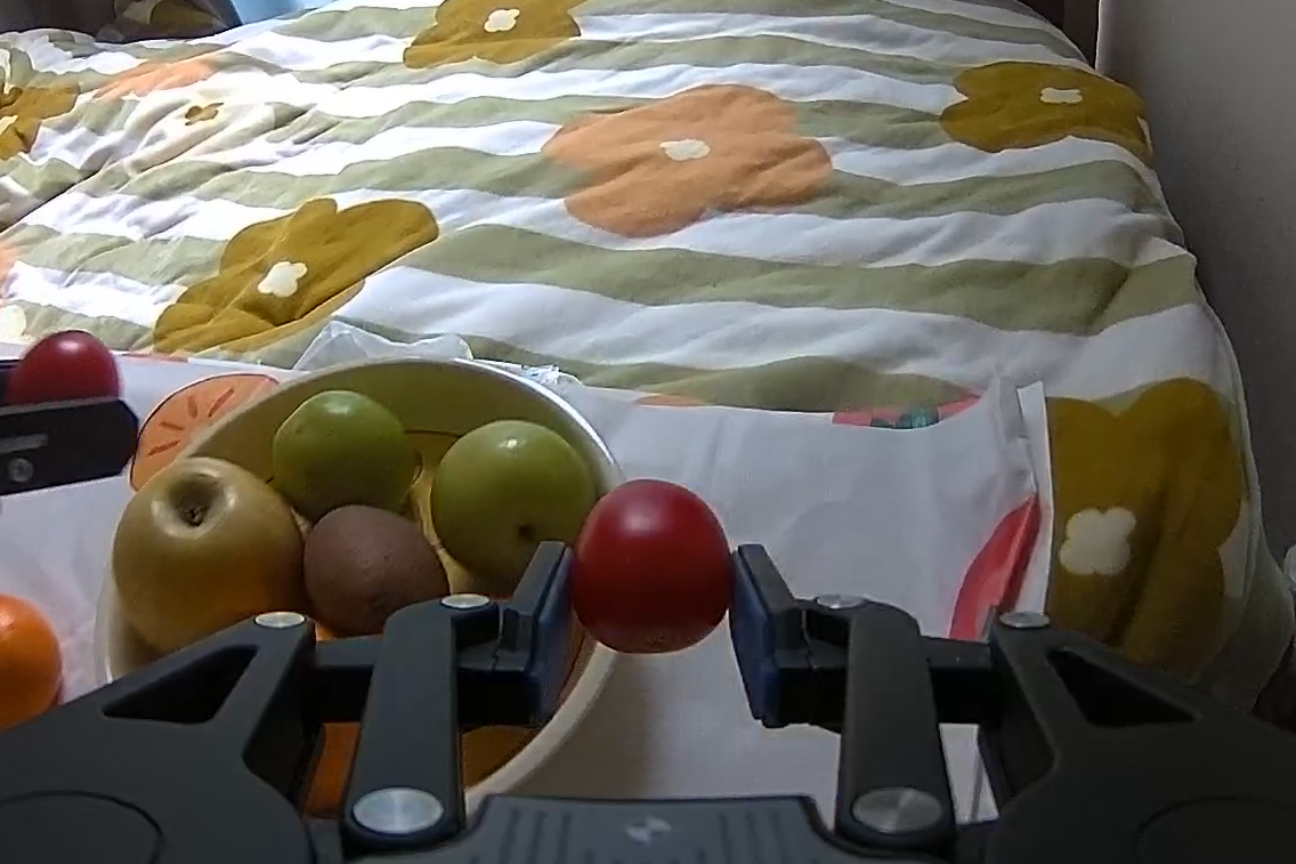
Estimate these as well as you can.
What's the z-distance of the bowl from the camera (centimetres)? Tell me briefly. Close to 33.8 centimeters.
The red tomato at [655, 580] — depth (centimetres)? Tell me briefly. Roughly 13.1 centimeters from the viewpoint.
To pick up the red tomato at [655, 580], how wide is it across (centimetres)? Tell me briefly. About 2.5 centimeters, judging by the image.
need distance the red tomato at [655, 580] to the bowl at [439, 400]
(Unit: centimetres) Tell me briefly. Straight line: 22.4 centimeters.
